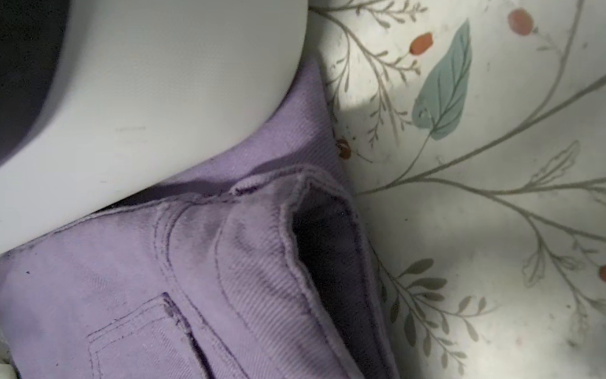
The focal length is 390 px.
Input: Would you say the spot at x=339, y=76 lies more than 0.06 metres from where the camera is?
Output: Yes.
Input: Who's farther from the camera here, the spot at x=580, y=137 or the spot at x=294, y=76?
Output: The spot at x=294, y=76.
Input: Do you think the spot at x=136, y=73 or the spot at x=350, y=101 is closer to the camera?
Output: The spot at x=136, y=73.
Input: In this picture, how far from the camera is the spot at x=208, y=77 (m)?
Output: 0.111 metres.
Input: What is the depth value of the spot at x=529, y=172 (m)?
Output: 0.106 metres.
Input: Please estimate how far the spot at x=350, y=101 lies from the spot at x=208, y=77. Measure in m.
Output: 0.055 metres.
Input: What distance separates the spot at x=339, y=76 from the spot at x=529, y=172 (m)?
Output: 0.076 metres.
